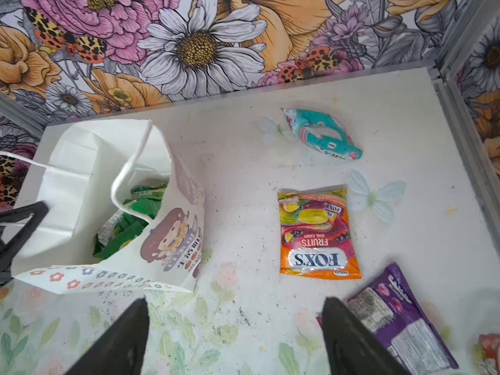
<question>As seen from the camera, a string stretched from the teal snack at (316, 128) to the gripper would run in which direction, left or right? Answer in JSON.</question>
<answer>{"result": "left"}</answer>
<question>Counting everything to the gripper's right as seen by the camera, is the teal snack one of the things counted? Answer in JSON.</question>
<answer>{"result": "yes"}</answer>
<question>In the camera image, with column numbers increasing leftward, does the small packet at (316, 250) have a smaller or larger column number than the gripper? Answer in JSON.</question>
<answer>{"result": "smaller"}</answer>
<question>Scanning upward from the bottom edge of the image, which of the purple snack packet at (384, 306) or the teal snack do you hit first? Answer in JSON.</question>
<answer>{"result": "the purple snack packet"}</answer>
